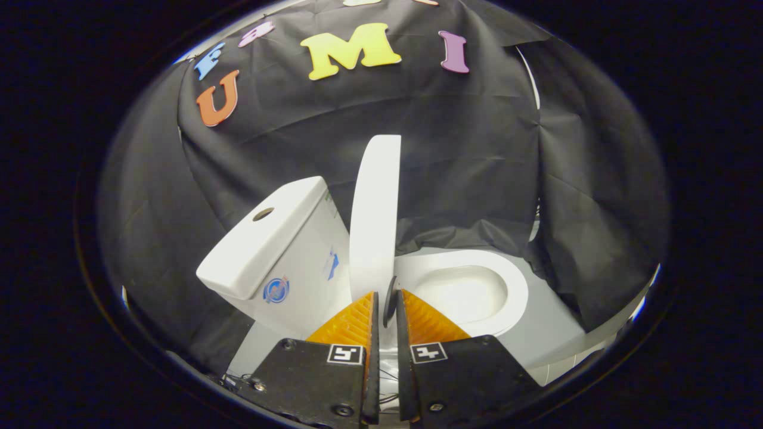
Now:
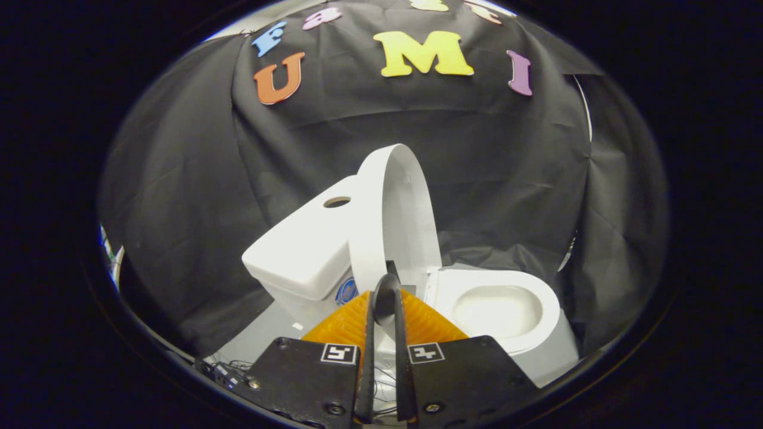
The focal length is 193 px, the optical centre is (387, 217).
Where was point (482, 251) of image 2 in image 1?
[446, 232]
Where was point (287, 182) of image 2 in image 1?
[243, 198]
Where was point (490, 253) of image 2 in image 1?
[455, 232]
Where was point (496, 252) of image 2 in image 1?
[460, 231]
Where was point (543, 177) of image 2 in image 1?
[493, 151]
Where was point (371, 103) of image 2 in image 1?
[304, 108]
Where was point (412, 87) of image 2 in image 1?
[341, 85]
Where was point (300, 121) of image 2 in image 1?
[243, 137]
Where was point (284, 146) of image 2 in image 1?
[233, 164]
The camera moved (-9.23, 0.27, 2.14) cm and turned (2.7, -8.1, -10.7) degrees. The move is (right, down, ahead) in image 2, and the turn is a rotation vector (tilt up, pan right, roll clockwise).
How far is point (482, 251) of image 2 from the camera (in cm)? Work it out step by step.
In image 1: (446, 232)
Lens distortion: too large to triangulate
Estimated depth: about 105.4 cm
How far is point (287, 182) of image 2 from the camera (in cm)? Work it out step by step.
In image 1: (243, 198)
Lens distortion: too large to triangulate
Estimated depth: about 93.0 cm
